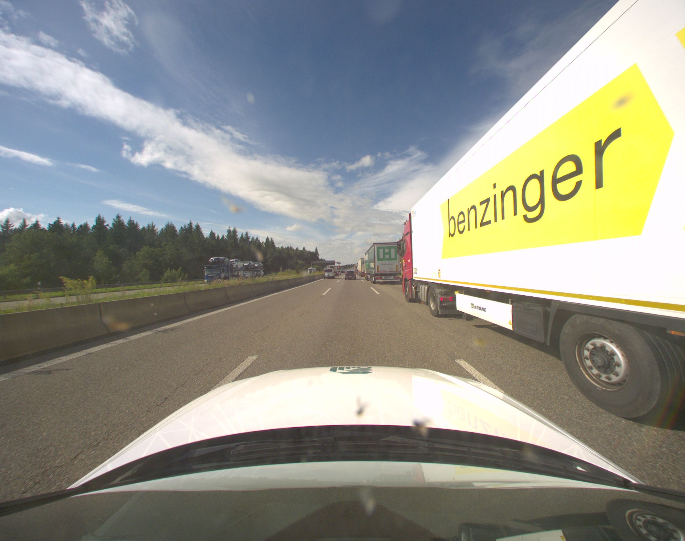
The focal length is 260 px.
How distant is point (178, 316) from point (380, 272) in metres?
17.7

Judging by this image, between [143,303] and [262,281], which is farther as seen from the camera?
[262,281]

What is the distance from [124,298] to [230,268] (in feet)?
105

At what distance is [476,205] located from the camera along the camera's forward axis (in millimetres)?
5100

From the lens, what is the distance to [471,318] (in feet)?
21.5

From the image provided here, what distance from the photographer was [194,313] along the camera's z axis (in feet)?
33.6

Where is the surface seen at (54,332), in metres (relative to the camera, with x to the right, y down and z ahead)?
(-6.57, 1.40, 5.74)

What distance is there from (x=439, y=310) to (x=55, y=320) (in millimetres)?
9546

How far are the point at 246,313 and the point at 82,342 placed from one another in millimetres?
4322

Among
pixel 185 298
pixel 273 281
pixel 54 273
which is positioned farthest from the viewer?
pixel 54 273

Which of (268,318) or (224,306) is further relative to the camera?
(224,306)

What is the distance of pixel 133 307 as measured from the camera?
7956 mm

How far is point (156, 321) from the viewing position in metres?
8.53

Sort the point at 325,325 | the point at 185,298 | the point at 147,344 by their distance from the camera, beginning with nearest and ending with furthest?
the point at 147,344
the point at 325,325
the point at 185,298

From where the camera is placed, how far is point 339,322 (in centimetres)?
750

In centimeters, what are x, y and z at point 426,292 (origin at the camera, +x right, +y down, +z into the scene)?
(281, 81, 906)

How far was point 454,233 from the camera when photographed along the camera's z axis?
626cm

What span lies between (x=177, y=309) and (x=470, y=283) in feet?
33.4

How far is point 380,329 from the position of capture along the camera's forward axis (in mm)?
6512

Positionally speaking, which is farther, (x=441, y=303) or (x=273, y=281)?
(x=273, y=281)

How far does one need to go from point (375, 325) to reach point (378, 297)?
7183mm

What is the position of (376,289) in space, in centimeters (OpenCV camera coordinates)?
(220, 154, 1914)

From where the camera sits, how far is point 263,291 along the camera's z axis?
63.1 feet
